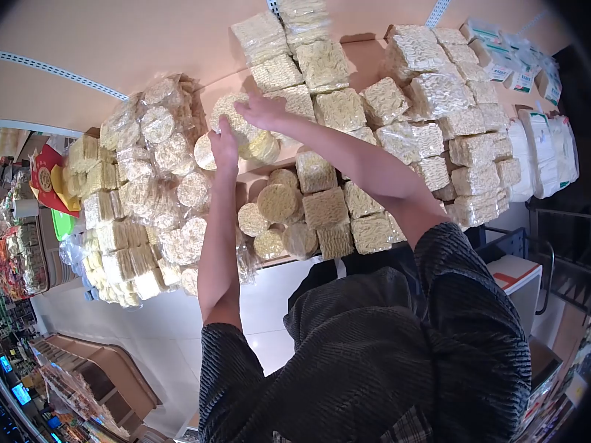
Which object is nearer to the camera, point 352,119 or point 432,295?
point 432,295

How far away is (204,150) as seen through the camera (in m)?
0.595

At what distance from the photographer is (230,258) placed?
412mm

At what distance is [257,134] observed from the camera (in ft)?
1.738

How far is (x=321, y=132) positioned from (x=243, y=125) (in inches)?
8.28

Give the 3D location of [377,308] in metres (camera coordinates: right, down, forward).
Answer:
(0.157, 0.163, 0.387)

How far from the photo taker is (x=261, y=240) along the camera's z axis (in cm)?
85.8

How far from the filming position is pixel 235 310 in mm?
389

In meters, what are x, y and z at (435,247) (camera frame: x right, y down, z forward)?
(0.168, 0.030, 0.232)

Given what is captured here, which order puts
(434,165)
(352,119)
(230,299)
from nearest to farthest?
(230,299) → (352,119) → (434,165)

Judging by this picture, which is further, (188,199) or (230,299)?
(188,199)

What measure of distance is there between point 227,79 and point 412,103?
641 millimetres

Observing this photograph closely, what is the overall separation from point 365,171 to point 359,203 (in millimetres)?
359

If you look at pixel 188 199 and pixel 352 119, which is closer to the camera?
pixel 352 119

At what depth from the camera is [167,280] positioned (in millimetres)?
796

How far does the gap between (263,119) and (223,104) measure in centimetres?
15.3

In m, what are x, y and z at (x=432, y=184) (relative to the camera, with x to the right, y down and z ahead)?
(0.464, -0.127, 0.657)

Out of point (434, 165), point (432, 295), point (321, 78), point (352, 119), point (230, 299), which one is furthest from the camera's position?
point (434, 165)

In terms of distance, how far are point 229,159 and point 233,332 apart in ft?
1.068

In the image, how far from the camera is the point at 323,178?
65.8cm

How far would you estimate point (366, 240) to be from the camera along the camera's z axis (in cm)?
66.9

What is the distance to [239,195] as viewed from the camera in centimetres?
91.4

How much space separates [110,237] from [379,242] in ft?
3.114
